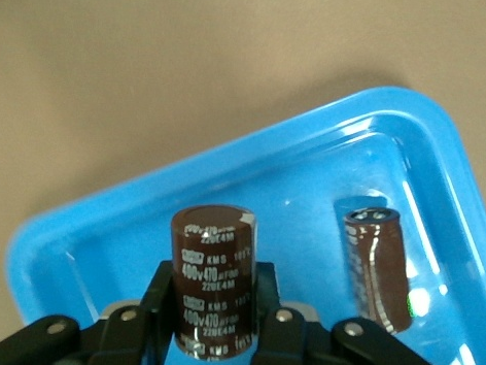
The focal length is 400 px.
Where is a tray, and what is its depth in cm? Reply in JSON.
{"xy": [383, 147], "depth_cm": 22.5}
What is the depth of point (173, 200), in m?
0.234
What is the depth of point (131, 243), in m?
0.253
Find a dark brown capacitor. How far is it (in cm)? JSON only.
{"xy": [213, 252], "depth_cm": 12.7}
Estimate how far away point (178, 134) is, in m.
0.243
